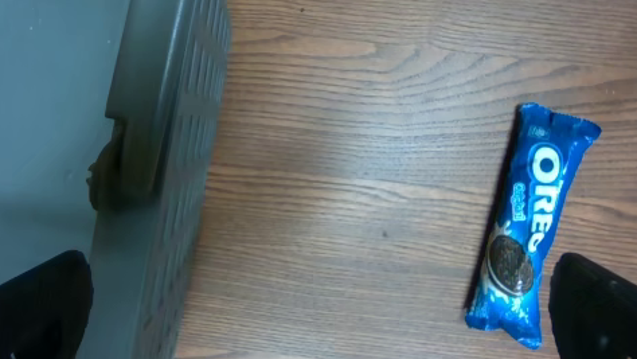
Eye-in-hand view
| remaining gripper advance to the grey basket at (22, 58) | 30.0 centimeters |
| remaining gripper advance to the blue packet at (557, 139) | 25.0 centimeters |
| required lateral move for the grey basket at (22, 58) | left |
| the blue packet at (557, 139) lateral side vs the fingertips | right |
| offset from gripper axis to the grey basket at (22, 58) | left 26.2 centimeters and down 4.7 centimeters |
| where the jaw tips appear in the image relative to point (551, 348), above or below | above |
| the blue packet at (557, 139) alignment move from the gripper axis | right 20.2 centimeters and down 10.0 centimeters |
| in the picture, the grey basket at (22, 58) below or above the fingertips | above |
